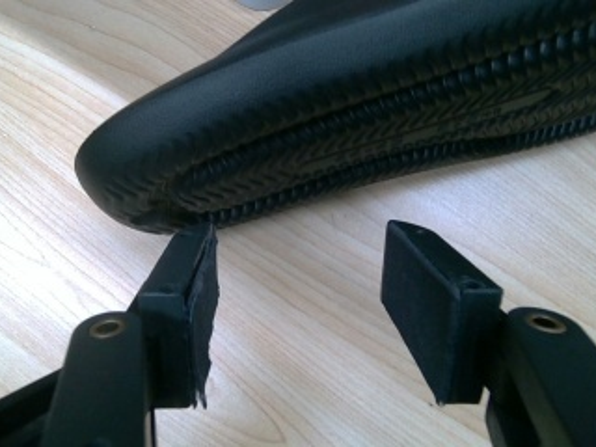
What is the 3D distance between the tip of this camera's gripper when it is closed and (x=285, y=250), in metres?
0.091

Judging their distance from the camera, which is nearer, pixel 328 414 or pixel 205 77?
pixel 205 77

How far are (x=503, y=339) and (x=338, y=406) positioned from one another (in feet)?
0.461

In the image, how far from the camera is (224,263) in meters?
0.199

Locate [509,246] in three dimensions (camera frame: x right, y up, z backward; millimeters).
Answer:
(107, -12, -214)

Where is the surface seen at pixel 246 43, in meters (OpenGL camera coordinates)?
(-0.016, 0.057, -0.126)

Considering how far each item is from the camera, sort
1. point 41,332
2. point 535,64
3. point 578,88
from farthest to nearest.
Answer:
point 41,332, point 578,88, point 535,64

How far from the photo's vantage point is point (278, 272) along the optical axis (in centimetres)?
20.1

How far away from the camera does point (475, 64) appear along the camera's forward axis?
5.43 inches

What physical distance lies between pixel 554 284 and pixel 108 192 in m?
0.214

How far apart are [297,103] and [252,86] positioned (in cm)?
1.4

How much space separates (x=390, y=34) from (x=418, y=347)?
0.087 meters

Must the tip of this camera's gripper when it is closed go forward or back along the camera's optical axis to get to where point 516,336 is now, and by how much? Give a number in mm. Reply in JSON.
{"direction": "back", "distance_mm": 45}

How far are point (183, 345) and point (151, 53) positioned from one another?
0.191 metres

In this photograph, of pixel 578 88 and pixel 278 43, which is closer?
pixel 278 43

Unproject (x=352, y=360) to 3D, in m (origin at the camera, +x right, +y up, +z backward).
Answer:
(0.026, -0.066, -0.198)

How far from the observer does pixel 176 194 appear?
152 millimetres

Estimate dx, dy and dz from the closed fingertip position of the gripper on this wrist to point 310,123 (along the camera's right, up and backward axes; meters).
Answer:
(0.004, 0.043, -0.026)

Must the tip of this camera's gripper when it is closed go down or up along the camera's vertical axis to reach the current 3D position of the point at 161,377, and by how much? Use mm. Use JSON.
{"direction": "down", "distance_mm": 20}

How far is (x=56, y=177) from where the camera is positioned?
0.197 m

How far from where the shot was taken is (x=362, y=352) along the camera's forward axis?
0.199m

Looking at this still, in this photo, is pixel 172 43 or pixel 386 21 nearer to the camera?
pixel 386 21

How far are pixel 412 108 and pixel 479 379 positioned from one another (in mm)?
96

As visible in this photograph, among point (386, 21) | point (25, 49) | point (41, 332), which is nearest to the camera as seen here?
point (386, 21)

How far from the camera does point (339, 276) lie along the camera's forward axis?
0.204 meters

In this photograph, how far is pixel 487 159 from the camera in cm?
22.1

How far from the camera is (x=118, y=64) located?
21.0cm
